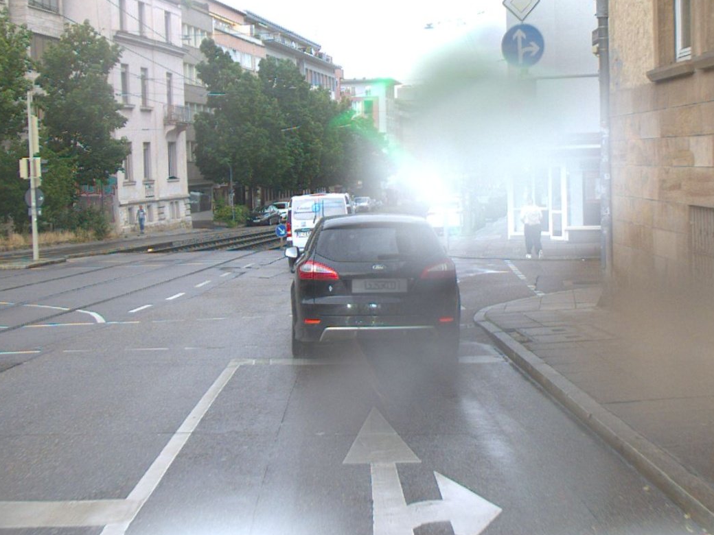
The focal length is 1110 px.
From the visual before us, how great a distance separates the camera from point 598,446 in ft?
23.7

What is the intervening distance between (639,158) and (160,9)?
59840 millimetres

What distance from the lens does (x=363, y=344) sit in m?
11.0

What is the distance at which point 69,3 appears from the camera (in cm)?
6230

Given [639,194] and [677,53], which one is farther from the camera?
[639,194]

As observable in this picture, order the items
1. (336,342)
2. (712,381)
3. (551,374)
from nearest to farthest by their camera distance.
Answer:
(712,381) < (551,374) < (336,342)

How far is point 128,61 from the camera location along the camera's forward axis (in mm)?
64160

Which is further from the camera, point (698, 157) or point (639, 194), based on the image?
point (639, 194)

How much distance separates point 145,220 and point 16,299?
42.9 metres

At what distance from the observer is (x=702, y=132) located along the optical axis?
37.1ft

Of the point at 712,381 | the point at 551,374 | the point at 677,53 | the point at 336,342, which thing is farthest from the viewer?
the point at 677,53

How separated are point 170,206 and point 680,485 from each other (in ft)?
218

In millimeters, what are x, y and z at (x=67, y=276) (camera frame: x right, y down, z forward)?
(-7506, 222, 28849)

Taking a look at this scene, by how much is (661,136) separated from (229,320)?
6852 millimetres

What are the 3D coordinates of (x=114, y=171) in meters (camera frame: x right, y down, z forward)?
(-12.20, -4.62, 55.89)

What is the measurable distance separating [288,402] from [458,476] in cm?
281

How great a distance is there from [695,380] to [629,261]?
580cm

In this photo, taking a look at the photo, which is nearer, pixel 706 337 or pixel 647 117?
pixel 706 337

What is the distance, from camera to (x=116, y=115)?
186 ft

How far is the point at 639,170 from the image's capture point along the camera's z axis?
13819mm

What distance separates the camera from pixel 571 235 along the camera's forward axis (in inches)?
1249

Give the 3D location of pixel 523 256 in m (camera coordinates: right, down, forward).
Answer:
(4.45, -0.27, 29.53)

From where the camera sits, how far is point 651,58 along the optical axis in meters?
13.0
